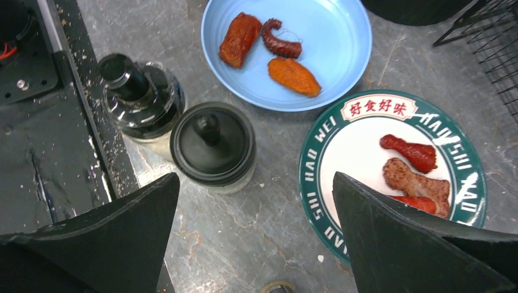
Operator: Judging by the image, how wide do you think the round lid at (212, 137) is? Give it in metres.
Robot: 0.060 metres
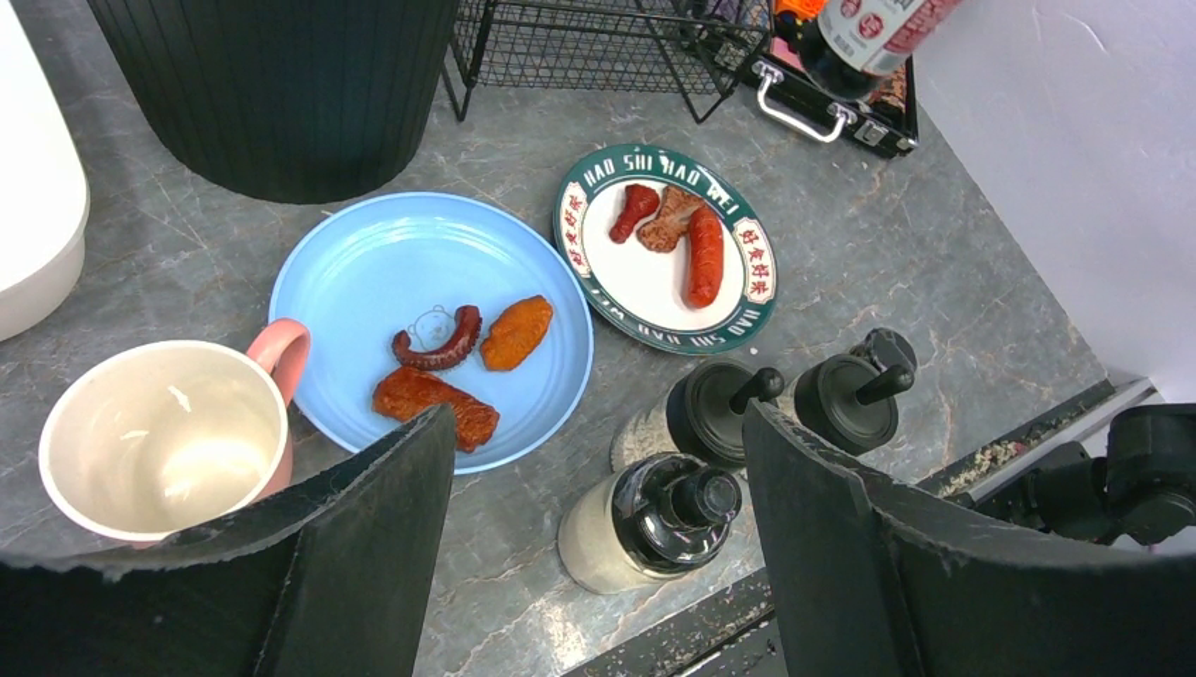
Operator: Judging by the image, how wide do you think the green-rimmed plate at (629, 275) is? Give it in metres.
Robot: 0.199 metres
